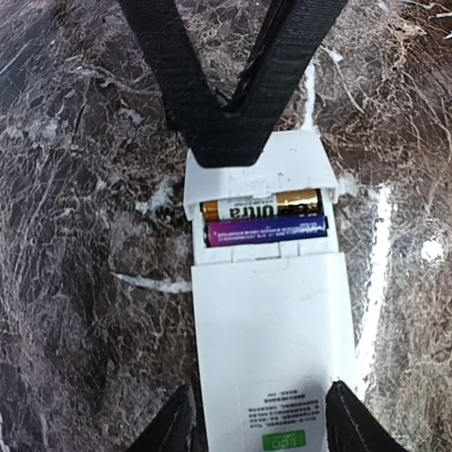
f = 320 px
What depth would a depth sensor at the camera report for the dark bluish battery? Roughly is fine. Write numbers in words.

eleven centimetres

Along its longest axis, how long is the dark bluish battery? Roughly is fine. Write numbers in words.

four centimetres

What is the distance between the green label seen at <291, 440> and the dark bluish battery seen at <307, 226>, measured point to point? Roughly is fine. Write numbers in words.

eight centimetres

